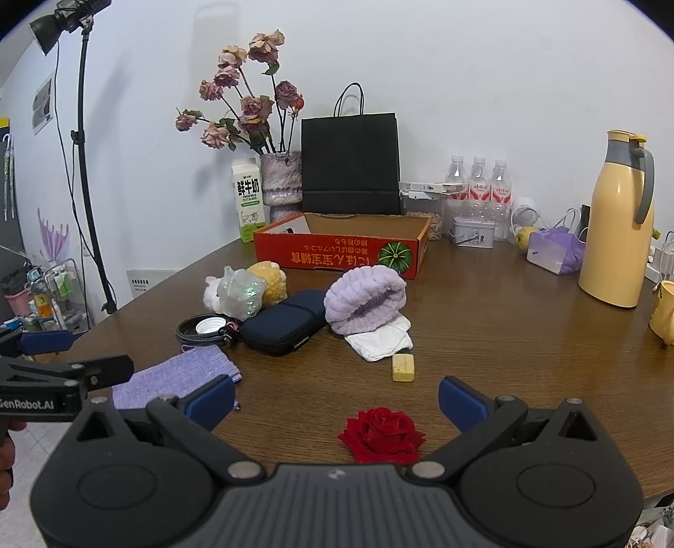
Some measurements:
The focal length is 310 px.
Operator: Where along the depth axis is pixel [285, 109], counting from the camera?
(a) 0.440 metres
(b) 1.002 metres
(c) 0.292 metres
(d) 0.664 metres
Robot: d
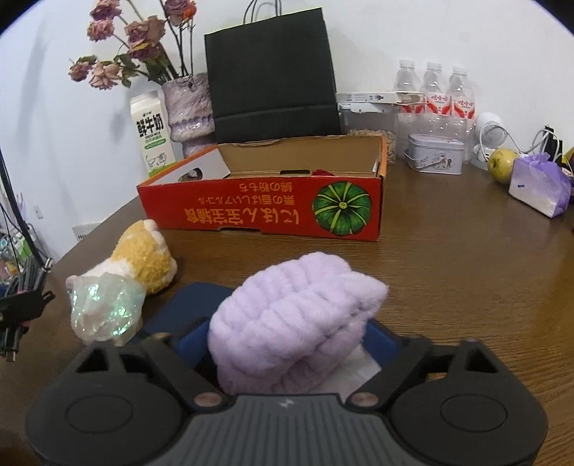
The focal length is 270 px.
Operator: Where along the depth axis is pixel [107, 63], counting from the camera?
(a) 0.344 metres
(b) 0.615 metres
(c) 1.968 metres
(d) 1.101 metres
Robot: a
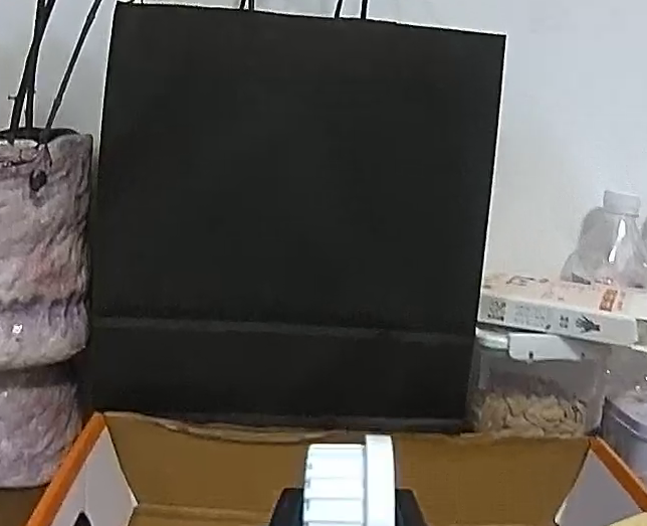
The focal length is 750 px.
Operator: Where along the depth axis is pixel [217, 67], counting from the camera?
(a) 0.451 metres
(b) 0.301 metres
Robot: a
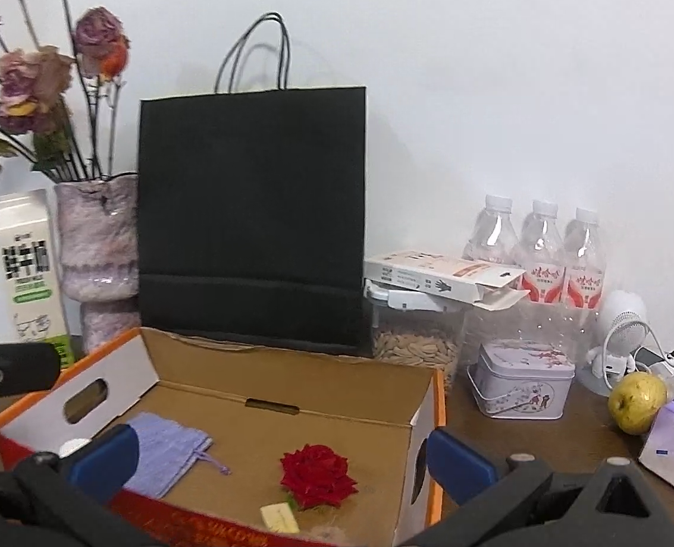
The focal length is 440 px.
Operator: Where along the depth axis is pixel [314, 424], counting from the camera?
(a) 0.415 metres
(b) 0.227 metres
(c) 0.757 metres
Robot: a
